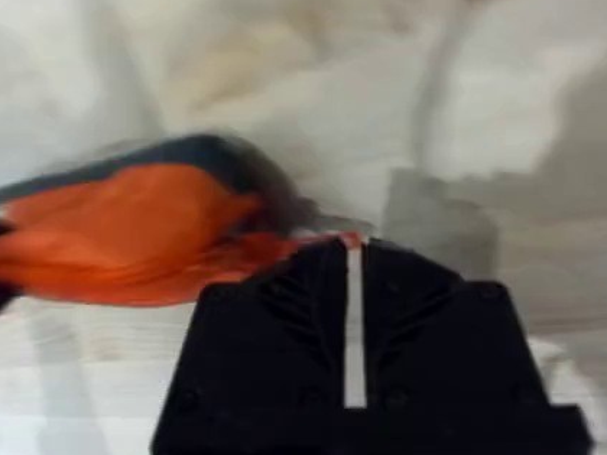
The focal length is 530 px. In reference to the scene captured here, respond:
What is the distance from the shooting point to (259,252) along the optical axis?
24.0 centimetres

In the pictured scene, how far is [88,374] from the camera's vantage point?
1.347 feet

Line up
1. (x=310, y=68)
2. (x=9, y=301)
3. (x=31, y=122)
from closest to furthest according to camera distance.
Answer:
(x=310, y=68)
(x=9, y=301)
(x=31, y=122)

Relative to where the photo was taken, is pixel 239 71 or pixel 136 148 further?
pixel 136 148

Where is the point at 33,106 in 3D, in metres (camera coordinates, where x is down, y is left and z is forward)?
(-0.076, 0.167, 0.345)

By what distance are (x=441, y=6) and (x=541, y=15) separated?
0.123 feet

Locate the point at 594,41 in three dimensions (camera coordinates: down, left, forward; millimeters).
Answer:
(-66, -103, 177)

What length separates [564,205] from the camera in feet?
0.661

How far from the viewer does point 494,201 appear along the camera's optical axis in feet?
0.706

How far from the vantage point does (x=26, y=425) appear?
48.2 cm

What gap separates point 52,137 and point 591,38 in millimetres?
308

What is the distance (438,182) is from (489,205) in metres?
0.024

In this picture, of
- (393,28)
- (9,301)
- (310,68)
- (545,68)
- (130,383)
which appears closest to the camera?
(545,68)

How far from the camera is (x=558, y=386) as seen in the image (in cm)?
22.7

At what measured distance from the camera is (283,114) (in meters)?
0.253

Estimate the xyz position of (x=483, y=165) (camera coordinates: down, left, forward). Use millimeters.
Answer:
(-26, -74, 213)

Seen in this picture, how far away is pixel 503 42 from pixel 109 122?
22.4 centimetres

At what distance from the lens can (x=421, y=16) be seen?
20.5 cm

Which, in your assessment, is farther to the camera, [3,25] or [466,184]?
[3,25]

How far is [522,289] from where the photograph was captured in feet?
0.726

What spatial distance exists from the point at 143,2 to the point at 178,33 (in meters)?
0.025

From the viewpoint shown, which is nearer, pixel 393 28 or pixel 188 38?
pixel 393 28

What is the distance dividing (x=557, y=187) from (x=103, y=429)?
377 millimetres
